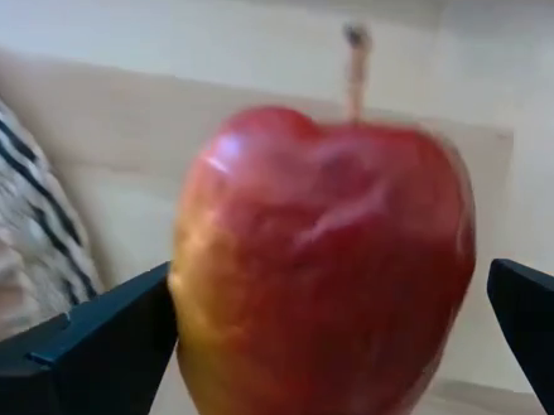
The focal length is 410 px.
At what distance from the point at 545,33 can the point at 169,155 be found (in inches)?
5.51

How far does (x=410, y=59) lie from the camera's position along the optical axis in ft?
0.465

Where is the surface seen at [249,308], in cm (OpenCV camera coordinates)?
(-0.5, 2.0, 8.0)

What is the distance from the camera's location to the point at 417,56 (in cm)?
14.2

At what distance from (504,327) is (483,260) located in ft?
0.146

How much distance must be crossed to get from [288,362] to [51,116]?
135mm

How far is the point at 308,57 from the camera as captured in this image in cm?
14.7

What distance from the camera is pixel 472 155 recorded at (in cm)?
13.8

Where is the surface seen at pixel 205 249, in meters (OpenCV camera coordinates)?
(-0.014, 0.008, 0.082)

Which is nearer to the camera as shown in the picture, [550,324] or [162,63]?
[550,324]

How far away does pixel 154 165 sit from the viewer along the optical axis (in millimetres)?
155

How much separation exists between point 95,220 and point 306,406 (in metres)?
0.110

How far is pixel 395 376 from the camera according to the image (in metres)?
0.084

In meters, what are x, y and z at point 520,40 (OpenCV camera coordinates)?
(0.085, -0.058, 0.136)

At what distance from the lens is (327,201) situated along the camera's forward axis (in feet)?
0.259

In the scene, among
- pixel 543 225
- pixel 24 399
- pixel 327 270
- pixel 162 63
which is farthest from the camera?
pixel 162 63

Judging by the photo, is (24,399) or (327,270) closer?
(24,399)

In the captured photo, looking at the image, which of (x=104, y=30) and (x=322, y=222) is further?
(x=104, y=30)

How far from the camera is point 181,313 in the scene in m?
0.088

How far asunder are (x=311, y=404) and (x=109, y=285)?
0.330 feet

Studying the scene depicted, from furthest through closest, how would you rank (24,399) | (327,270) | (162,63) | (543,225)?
(162,63), (543,225), (327,270), (24,399)

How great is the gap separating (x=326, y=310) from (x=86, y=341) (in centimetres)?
4.2

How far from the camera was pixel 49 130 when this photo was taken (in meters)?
0.160
